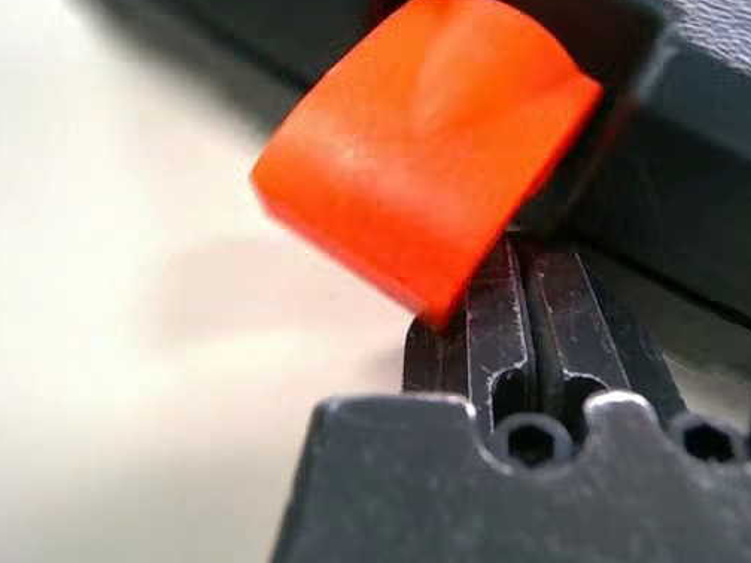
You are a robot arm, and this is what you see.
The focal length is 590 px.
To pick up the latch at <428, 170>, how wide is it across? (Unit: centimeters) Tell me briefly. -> Width-wise, the latch at <428, 170> comes in at 2.9 cm.
